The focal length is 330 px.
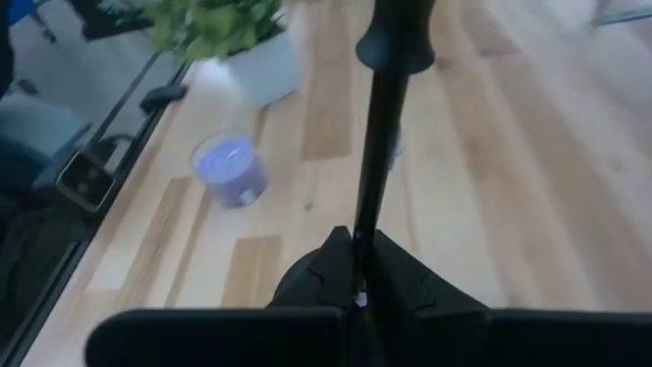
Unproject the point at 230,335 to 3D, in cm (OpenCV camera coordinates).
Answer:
(-1.0, 1.6, 3.5)

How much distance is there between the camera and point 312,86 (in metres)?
0.371

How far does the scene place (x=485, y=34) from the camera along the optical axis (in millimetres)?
360

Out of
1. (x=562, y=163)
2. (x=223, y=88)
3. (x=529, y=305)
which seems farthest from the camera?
(x=223, y=88)

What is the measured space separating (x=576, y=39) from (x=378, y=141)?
1.208 ft

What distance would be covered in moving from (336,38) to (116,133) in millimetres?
286

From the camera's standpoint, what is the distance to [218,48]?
262mm

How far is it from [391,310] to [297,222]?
0.189 metres

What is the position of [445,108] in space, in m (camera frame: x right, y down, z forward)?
(0.108, -0.070, 0.299)

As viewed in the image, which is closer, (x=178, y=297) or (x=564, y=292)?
(x=564, y=292)

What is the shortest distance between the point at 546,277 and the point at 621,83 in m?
0.197

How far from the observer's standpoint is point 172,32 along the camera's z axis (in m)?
0.272

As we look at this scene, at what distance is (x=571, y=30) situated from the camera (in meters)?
0.332

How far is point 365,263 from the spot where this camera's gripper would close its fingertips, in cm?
2.0

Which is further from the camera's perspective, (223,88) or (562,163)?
(223,88)

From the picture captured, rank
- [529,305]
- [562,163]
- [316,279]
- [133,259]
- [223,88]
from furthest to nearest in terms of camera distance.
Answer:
[223,88] → [133,259] → [562,163] → [529,305] → [316,279]

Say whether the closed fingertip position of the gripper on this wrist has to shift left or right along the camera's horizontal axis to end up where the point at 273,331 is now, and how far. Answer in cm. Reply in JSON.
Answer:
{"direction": "left", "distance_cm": 1.6}

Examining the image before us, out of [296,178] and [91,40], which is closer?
[296,178]

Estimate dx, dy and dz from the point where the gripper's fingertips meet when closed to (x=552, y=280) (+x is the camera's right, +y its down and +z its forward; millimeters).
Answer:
(119, 36, 79)

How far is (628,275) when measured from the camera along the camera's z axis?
0.182 m

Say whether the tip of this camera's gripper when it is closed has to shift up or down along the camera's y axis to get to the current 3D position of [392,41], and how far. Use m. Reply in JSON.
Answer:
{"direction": "up", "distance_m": 0.043}

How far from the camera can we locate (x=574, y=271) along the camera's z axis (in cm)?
18.9

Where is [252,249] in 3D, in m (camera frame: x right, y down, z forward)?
(-0.055, 0.047, 0.249)

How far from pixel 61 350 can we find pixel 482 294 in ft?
0.929

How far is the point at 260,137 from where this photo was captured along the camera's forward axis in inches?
13.12

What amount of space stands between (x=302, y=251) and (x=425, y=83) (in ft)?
0.689

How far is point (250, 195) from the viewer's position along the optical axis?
0.272 meters
